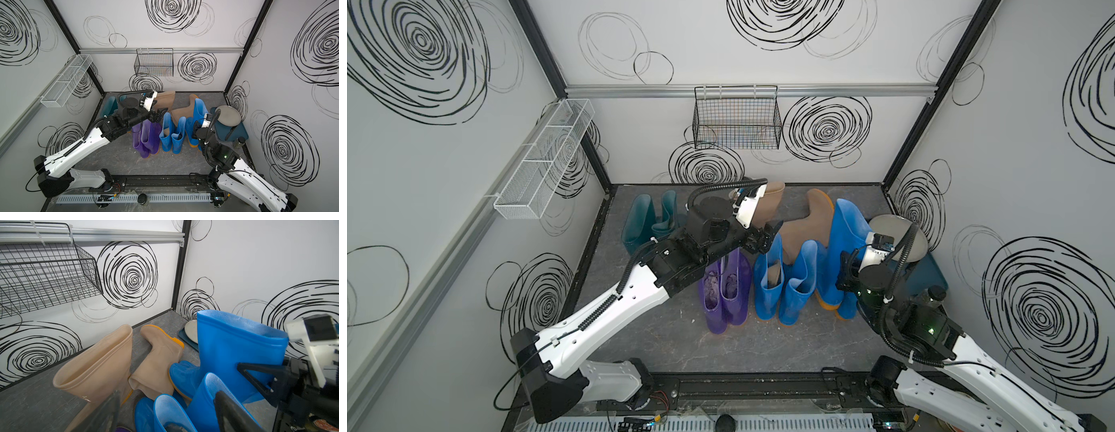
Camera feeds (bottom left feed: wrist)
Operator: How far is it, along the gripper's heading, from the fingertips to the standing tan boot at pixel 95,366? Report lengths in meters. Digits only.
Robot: 0.109
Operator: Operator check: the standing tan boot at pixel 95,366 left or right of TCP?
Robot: left
